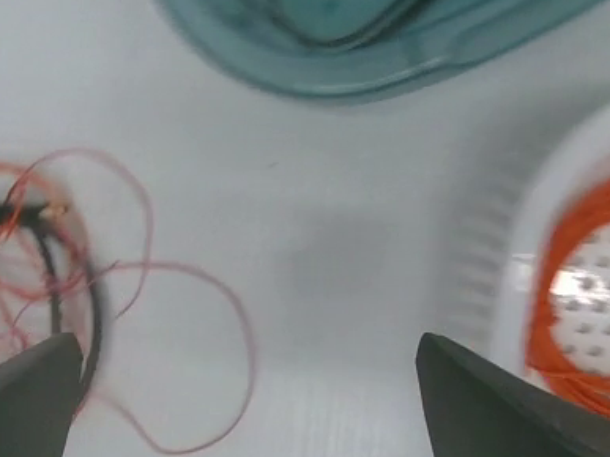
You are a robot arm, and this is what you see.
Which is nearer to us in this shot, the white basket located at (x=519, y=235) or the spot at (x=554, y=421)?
the spot at (x=554, y=421)

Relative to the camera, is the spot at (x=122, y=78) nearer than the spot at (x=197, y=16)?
nope

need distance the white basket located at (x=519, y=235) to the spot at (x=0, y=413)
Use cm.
18.1 centimeters

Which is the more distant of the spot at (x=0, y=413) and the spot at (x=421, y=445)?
the spot at (x=421, y=445)

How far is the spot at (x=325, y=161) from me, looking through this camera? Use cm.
31.7 centimeters

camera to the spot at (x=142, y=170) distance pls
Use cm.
33.0 centimeters

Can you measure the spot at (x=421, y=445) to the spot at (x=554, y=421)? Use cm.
23.7 centimeters

